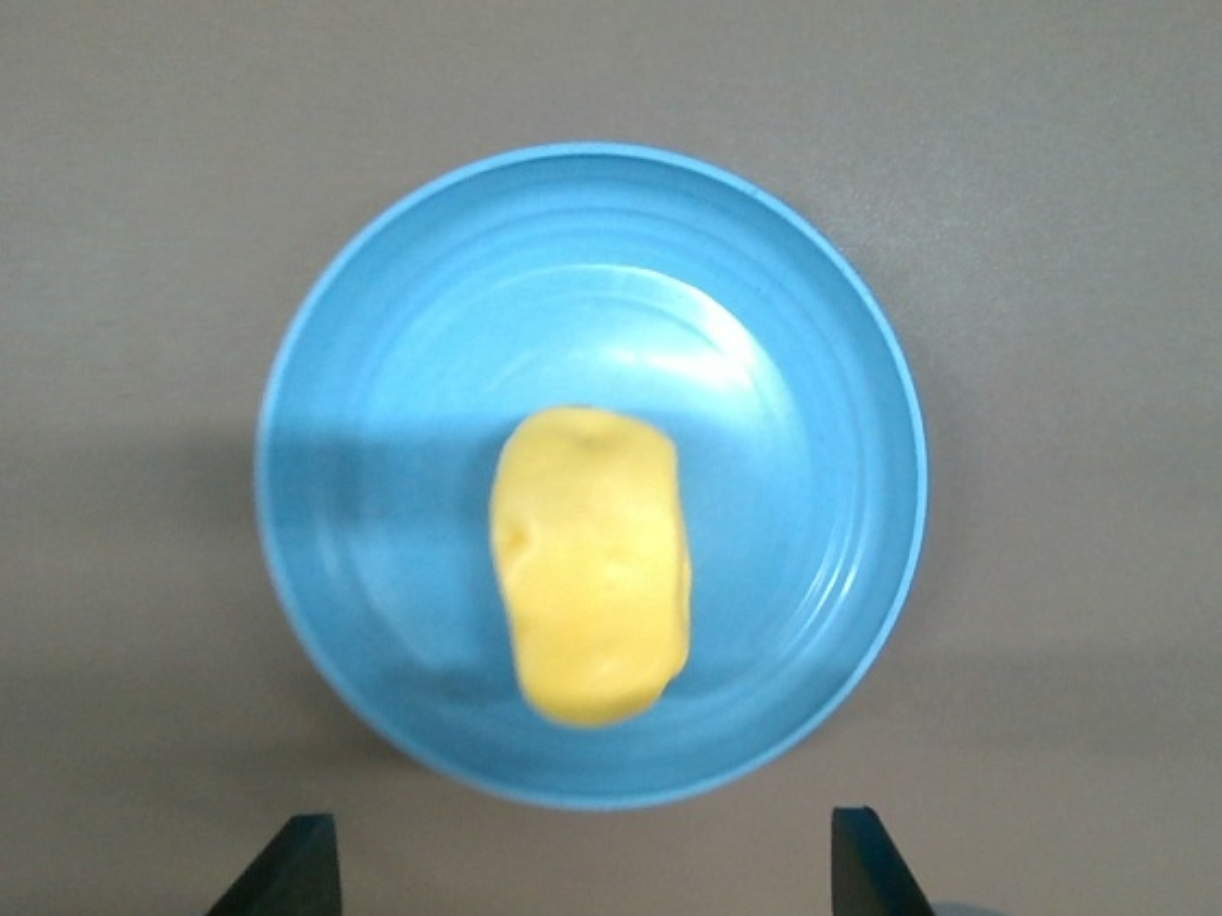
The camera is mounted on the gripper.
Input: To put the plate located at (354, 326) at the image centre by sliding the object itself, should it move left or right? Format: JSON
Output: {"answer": "right"}
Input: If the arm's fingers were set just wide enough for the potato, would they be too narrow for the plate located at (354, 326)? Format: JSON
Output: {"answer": "yes"}
